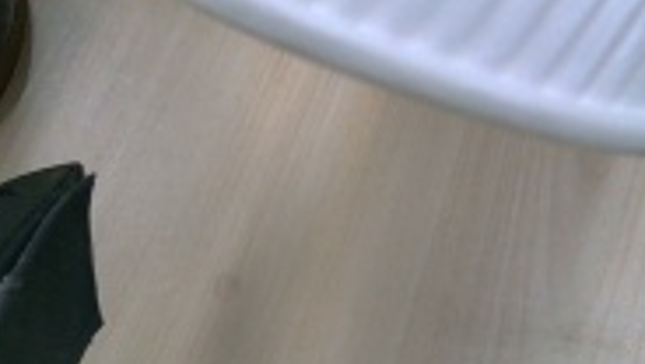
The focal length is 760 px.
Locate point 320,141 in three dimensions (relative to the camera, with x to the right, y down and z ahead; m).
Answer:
(-0.001, -0.010, 0.191)

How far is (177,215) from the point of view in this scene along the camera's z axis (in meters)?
0.18

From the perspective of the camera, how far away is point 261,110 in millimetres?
192

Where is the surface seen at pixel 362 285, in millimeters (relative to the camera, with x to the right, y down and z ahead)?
(9, 24, 181)

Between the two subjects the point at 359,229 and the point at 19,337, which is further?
the point at 359,229

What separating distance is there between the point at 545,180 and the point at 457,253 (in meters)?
0.03

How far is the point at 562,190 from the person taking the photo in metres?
0.20

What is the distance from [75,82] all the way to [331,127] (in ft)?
0.21

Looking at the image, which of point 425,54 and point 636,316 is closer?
point 425,54

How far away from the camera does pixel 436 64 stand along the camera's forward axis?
2.44 inches

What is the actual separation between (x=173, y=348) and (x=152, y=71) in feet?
0.23

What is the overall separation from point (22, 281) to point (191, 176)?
0.348 feet

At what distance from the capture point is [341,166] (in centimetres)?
19.0

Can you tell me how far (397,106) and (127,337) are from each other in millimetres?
88

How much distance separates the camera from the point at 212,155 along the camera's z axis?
0.18 meters

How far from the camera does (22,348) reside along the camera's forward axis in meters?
0.08

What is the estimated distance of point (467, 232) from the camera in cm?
19.0

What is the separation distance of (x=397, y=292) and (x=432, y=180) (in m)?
0.03

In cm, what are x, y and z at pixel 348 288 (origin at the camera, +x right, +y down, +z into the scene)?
(0.6, 2.5, 18.0)

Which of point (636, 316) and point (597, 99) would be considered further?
point (636, 316)

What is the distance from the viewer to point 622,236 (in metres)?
0.20
